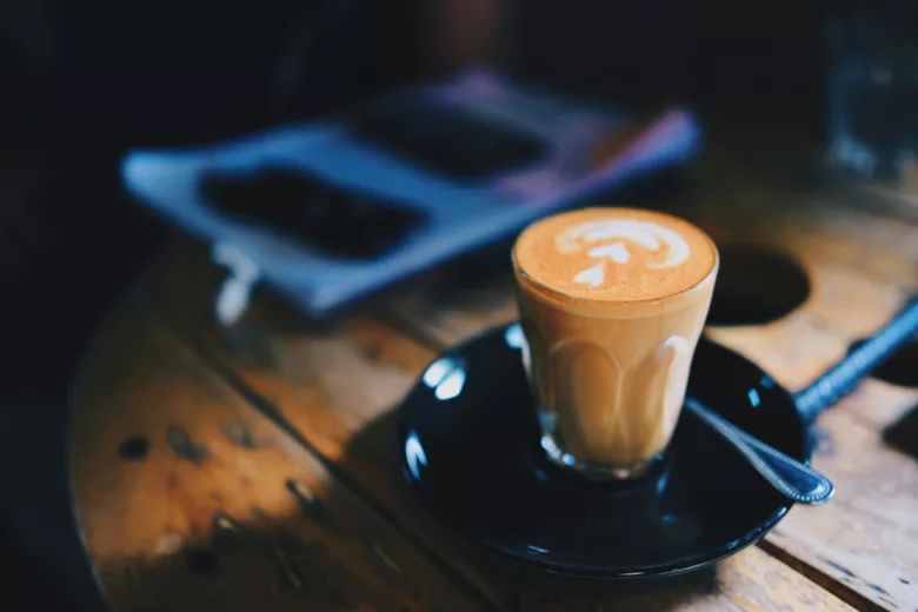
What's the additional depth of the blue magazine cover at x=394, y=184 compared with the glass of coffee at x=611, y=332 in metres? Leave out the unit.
0.272
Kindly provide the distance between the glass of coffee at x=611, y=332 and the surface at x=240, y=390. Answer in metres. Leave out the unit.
0.172
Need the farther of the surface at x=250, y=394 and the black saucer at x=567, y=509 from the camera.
surface at x=250, y=394
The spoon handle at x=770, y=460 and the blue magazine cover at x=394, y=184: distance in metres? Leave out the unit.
0.323
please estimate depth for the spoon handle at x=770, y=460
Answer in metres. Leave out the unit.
0.411
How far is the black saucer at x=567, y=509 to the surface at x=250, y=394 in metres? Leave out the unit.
0.152
